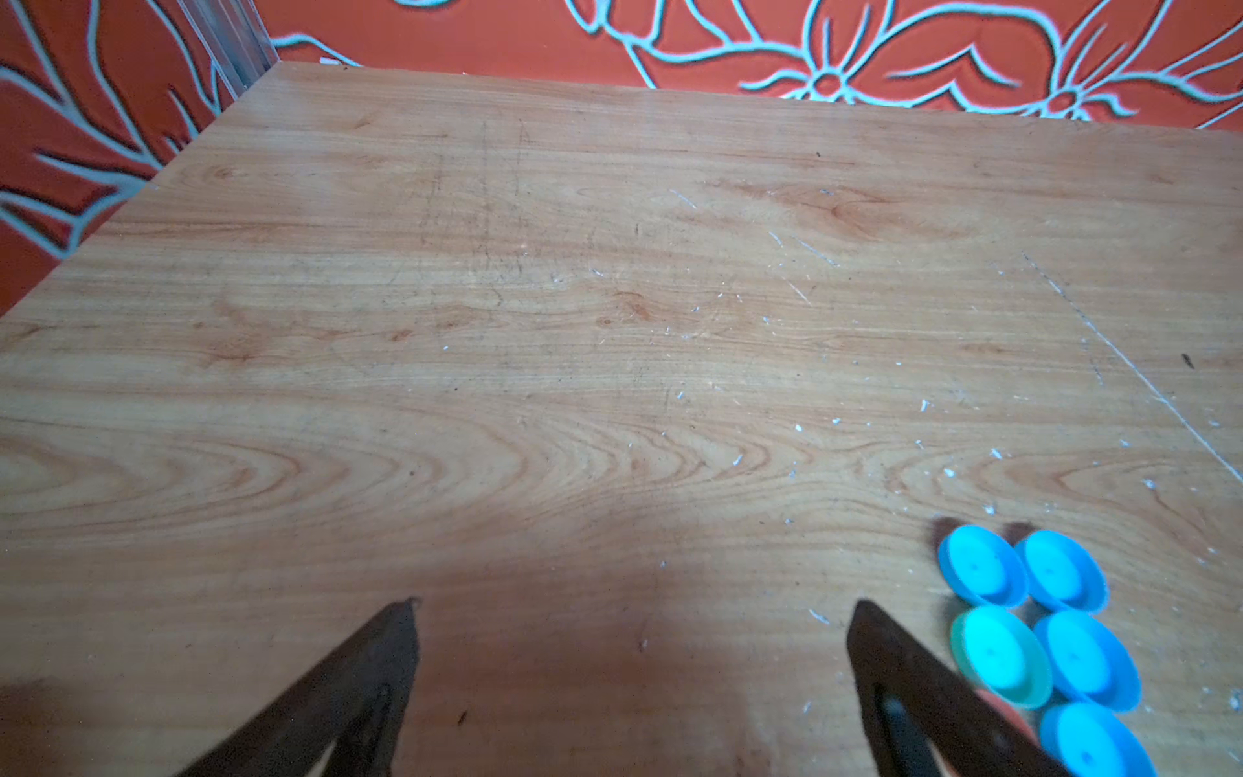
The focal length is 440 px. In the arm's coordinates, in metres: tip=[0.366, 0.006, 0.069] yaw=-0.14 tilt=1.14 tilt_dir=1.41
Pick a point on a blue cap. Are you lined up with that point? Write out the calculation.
Blue cap: at (981, 568)
Where the gripper would land if lowered straight down: (617, 663)
Gap right in the image ≈ 0.130 m
Gap up in the image ≈ 0.027 m
Image right, in the arm's axes = (cos(yaw), sin(yaw)) = (cos(-0.14), sin(-0.14)) = (0.990, -0.140)
Image up, in the arm's axes = (-sin(yaw), cos(yaw)) = (0.140, 0.990)
Move = gap right × image right + gap up × image up = 0.130 × (0.990, -0.140) + 0.027 × (0.140, 0.990) = (0.132, 0.009) m
Goal = tip + move = (0.366, 0.006) + (0.132, 0.009) = (0.498, 0.015) m
Distance to move = √(0.132² + 0.009²) = 0.132 m
Lined up (within 0.02 m)? 0.132 ≥ 0.02, so no
